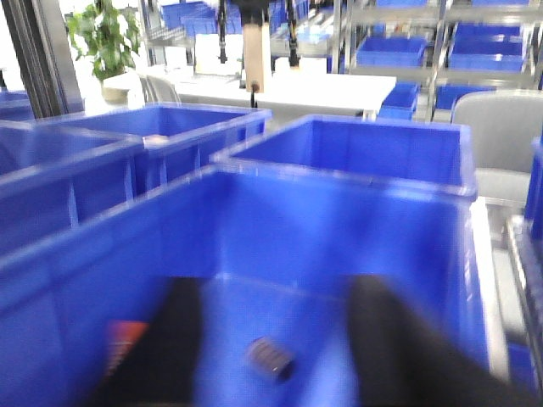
Tell me which of the cylindrical capacitor at pixel column 271, row 356 and pixel column 187, row 287 is more distant from the lens.
A) the cylindrical capacitor at pixel column 271, row 356 B) pixel column 187, row 287
Answer:
A) the cylindrical capacitor at pixel column 271, row 356
Pixel column 509, row 242 — depth?
A) 51.4 in B) 32.1 in
Answer:
B) 32.1 in
Tell me how far it is between the cylindrical capacitor at pixel column 271, row 356 and pixel column 418, row 291.
A) 3.6 in B) 29.7 in C) 7.3 in D) 14.7 in
Answer:
C) 7.3 in
I want to know how far pixel column 506, row 127 is from the camera.
A) 25.5 in B) 52.8 in
Answer:
B) 52.8 in
From where this photo was taken, how far away is pixel column 63, row 303?
A) 13.5 in B) 7.7 in
Answer:
A) 13.5 in
Tell me the distance from the viewpoint to pixel column 418, row 291.
A) 18.7 in B) 4.0 in C) 8.6 in D) 40.6 in
Answer:
A) 18.7 in
